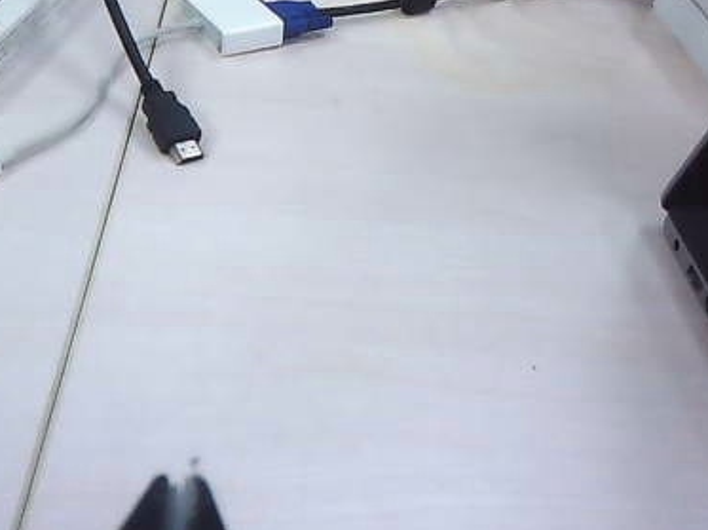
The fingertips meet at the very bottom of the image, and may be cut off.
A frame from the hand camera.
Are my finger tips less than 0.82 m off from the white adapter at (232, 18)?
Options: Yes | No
Yes
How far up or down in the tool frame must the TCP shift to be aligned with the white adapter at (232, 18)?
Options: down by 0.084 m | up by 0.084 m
down by 0.084 m
